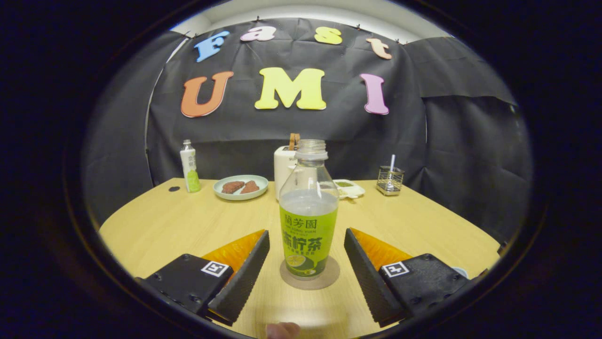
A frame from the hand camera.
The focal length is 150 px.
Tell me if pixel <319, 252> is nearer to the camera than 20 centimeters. Yes.
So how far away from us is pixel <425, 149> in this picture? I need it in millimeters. 756 millimeters.
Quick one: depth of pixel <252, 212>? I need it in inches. 14 inches.
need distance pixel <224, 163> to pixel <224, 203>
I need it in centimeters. 33 centimeters.
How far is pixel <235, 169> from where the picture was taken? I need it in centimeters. 65 centimeters.
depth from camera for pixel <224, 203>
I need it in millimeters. 381 millimeters.
